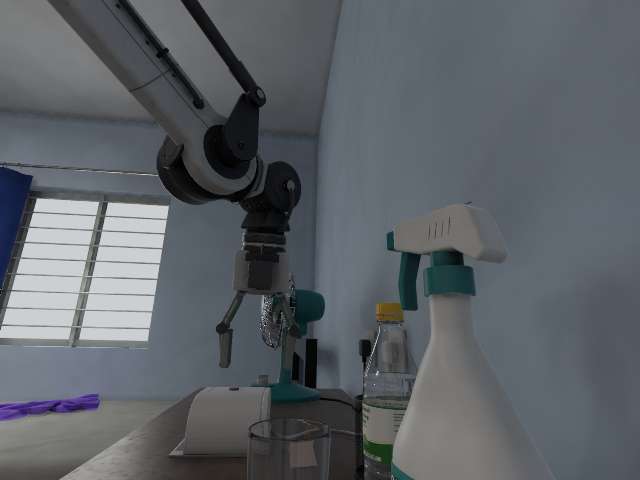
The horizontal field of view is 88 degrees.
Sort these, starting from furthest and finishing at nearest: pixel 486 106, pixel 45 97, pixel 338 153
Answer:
1. pixel 45 97
2. pixel 338 153
3. pixel 486 106

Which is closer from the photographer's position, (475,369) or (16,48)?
(475,369)

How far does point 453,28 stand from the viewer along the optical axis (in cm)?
48.4

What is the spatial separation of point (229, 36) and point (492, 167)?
7.019 ft

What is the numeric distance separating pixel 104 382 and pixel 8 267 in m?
1.20

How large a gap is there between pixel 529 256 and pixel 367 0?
115.6 cm

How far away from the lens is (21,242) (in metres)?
2.57

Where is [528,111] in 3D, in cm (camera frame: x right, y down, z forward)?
(20.2, -12.4, 31.9)

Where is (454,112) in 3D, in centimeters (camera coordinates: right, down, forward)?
(19.1, -18.1, 46.8)

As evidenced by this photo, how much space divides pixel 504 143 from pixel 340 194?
115.7 centimetres

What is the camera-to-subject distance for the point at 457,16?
47.3cm

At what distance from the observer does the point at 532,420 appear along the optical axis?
0.29 metres

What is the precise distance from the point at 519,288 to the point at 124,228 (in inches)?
119.83

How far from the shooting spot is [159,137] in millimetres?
2845

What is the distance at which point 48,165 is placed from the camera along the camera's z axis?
2.68 metres

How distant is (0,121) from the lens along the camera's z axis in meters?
2.73

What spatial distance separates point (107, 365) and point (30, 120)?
2.15 metres

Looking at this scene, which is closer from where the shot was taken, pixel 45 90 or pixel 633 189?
pixel 633 189

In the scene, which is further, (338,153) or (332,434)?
(338,153)

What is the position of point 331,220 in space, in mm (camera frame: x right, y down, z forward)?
(62, -105, 1776)

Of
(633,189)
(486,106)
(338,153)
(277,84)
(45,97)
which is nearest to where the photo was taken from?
(633,189)

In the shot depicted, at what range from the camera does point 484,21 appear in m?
0.40

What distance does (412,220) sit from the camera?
0.25m
